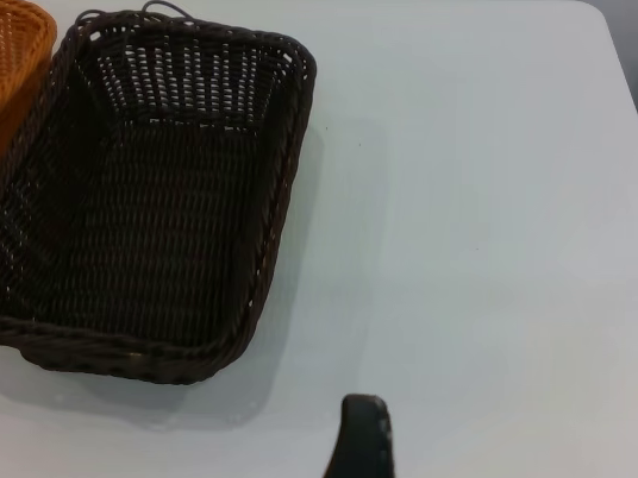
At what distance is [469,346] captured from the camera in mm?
509

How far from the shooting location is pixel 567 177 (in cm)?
59.3

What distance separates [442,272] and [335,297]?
83 millimetres

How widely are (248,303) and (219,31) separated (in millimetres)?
238

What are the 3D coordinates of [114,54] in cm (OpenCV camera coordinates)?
(-16.2, -14.7, 57.3)

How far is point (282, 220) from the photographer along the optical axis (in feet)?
1.533

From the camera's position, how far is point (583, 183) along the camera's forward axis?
591 mm

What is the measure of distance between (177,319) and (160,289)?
0.093 feet

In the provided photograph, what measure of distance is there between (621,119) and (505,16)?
152mm

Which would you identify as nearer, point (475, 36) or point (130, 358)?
point (130, 358)

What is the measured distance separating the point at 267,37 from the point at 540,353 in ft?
0.998

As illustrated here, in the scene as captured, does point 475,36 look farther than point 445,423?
Yes

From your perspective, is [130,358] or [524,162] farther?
[524,162]

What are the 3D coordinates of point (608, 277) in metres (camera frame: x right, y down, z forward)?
(0.212, 0.029, 0.543)

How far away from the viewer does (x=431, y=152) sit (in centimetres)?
60.4

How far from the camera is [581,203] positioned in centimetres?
57.9

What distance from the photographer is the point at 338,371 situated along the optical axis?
0.497m

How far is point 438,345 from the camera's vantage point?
1.670ft

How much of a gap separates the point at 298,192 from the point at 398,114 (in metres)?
0.119

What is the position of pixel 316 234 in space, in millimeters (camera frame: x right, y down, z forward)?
(-2, -3, 557)

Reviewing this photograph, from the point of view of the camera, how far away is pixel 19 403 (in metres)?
0.479
